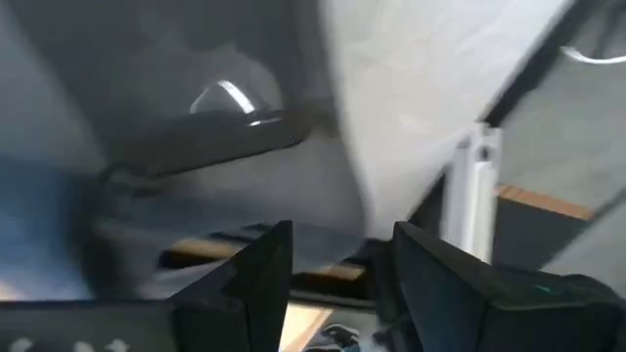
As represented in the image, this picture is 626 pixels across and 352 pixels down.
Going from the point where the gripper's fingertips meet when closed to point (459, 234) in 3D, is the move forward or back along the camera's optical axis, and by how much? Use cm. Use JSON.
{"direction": "forward", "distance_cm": 7.1}

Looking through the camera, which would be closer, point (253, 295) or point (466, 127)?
point (253, 295)

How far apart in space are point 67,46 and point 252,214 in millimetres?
137

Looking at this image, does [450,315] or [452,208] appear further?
[452,208]

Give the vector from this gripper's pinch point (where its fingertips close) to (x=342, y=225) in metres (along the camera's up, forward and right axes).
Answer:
(-0.016, 0.135, 0.011)

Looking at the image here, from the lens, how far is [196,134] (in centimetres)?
18.3

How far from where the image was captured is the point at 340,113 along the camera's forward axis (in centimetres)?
18.7

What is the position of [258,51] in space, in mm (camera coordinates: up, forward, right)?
(65, 159, -29)

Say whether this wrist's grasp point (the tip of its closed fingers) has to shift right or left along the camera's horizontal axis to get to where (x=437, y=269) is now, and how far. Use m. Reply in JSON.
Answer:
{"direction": "right", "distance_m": 0.019}

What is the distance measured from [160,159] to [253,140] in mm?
57

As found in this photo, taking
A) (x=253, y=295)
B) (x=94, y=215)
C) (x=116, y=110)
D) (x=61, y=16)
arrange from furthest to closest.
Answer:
1. (x=94, y=215)
2. (x=116, y=110)
3. (x=61, y=16)
4. (x=253, y=295)

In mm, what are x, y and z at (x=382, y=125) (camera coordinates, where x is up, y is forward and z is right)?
(34, 198, 42)

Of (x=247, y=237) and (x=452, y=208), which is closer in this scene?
(x=452, y=208)

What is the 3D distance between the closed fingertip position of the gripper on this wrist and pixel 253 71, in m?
0.103

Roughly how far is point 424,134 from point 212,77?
133 mm

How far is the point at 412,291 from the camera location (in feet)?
0.295

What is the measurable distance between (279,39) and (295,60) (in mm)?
13

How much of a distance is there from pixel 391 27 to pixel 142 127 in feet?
0.475

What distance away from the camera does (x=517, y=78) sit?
0.188 m

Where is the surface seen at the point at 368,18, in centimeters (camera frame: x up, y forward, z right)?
(8.0, 15.7, 2.6)

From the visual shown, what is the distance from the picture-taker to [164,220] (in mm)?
211

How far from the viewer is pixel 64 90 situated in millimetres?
158

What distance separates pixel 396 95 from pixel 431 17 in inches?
1.72

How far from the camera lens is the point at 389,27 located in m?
0.161

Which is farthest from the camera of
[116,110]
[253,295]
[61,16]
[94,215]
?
[94,215]

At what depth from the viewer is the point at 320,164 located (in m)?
0.208

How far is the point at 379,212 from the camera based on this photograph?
9.65 inches
